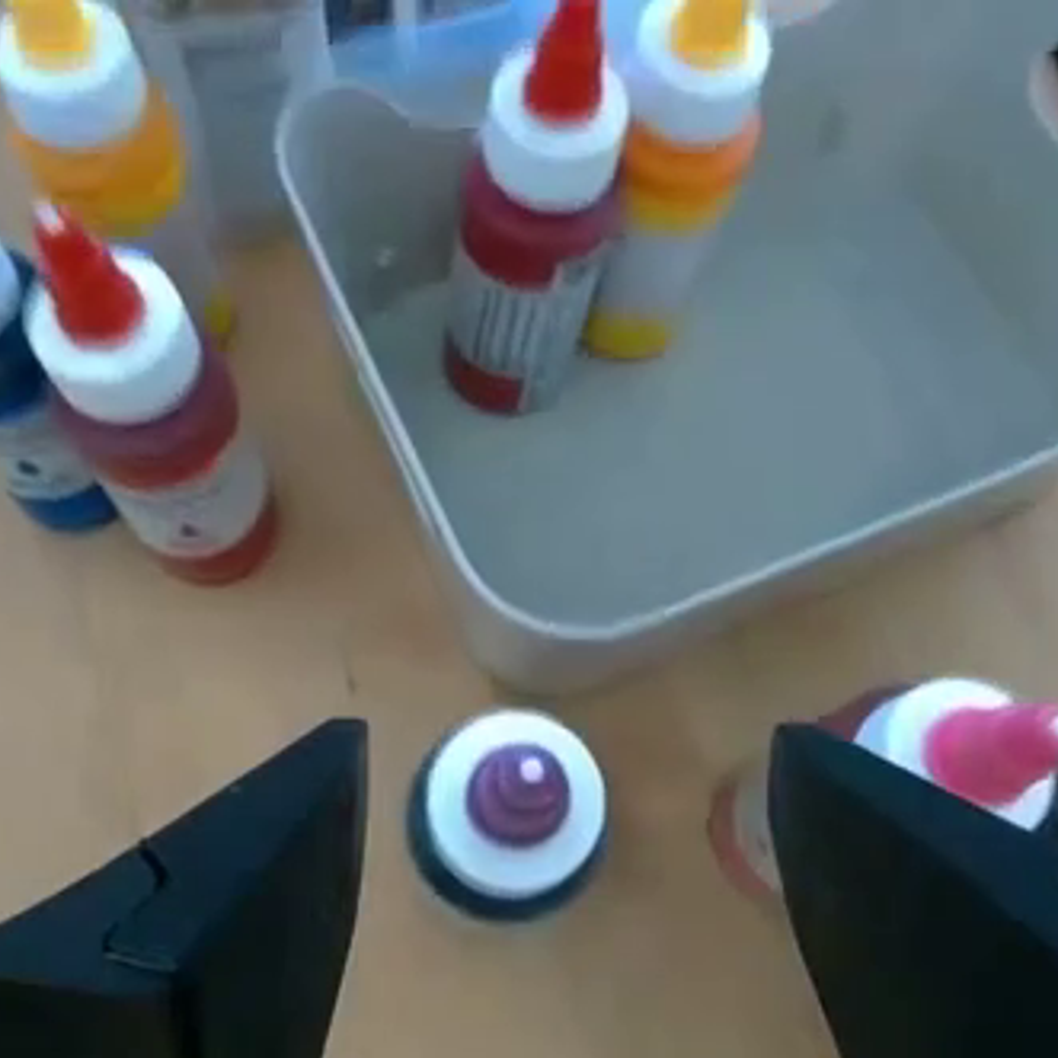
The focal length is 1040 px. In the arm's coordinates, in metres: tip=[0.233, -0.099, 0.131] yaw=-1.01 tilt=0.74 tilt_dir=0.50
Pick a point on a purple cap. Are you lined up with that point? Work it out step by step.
Purple cap: pixel (513, 810)
Where the gripper would land if it went straight down: (527, 830)
Error right in the image ≈ -0.002 m
Error up in the image ≈ 0.002 m
Image right, in the arm's axes = (cos(yaw), sin(yaw)) = (cos(-1.01), sin(-1.01)) = (0.532, -0.847)
Image up, in the arm's axes = (-sin(yaw), cos(yaw)) = (0.847, 0.532)
Move = error right × image right + error up × image up = -0.002 × (0.532, -0.847) + 0.002 × (0.847, 0.532) = (0.001, 0.003) m
Target = tip + move = (0.233, -0.099) + (0.001, 0.003) = (0.234, -0.096) m
Distance to move = √(0.001² + 0.003²) = 0.003 m
Lined up (within 0.02 m)? 0.003 < 0.02, so yes
